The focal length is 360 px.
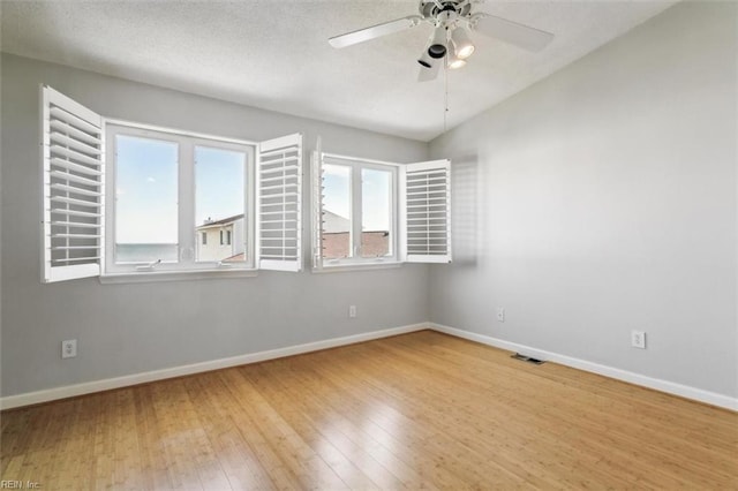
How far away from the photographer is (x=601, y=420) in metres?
2.33

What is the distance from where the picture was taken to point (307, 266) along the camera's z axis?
12.4 ft

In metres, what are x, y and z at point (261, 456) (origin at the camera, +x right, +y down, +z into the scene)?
(-0.58, 1.13, 1.95)

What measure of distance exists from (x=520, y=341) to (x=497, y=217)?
51.9 inches

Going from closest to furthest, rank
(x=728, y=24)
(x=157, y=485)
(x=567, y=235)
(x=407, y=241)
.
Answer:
(x=157, y=485)
(x=728, y=24)
(x=567, y=235)
(x=407, y=241)

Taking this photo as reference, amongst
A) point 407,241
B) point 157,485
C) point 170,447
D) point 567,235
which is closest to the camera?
point 157,485

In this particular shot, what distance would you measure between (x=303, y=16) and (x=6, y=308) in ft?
9.10

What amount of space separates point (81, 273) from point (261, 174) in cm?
160

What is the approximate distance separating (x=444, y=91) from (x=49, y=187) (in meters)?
3.21

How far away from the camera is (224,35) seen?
2475 millimetres

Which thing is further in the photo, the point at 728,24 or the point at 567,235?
the point at 567,235

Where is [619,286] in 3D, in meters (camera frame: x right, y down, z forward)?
(2.07, 0.34, 3.01)

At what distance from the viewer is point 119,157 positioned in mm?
2900

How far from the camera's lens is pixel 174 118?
3045 millimetres

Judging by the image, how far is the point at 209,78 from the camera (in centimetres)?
293

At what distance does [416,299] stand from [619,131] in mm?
2751

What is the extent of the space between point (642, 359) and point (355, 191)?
3.06 metres

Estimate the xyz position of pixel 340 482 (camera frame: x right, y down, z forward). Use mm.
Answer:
(-135, 1133, 1744)

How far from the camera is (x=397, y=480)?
1.76m

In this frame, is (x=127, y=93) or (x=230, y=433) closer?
(x=230, y=433)

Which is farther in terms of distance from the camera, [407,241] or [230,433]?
[407,241]

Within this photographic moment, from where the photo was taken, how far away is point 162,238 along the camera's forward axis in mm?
3059

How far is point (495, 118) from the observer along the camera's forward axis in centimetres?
396
